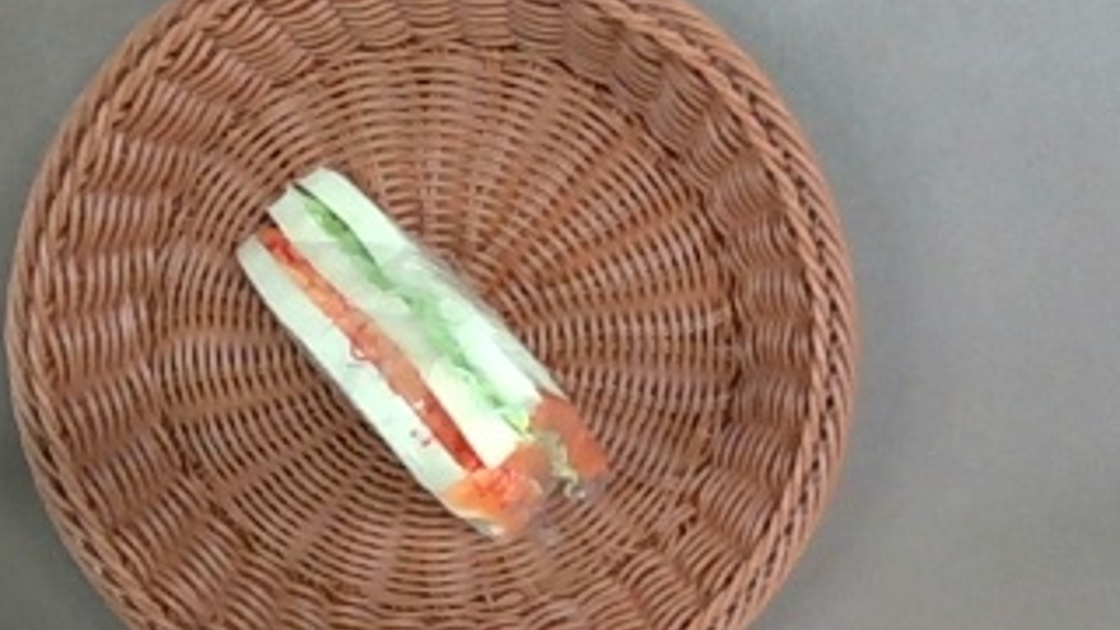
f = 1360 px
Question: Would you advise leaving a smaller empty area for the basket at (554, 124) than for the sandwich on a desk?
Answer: no

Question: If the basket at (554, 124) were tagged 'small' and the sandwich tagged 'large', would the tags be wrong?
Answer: yes

